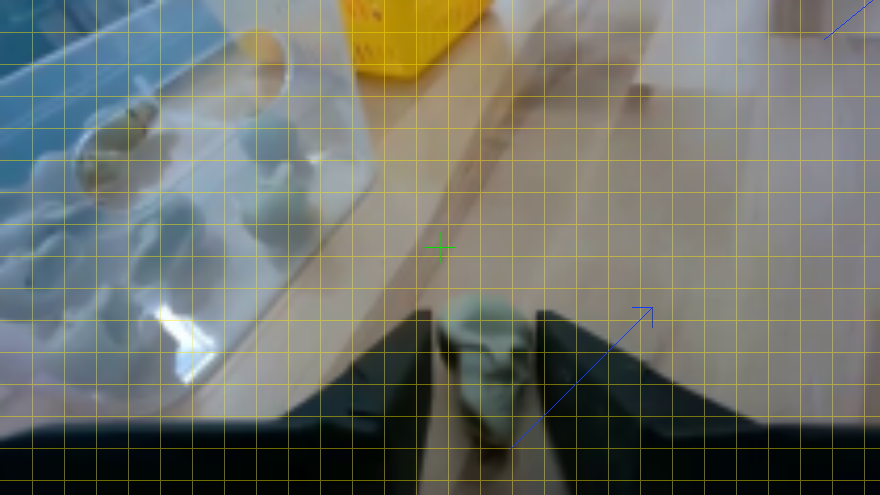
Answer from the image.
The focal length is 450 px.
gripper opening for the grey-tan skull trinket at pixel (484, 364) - 1.6 centimetres
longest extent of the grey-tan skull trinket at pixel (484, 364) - 3.2 centimetres
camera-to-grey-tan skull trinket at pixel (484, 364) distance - 9.8 centimetres
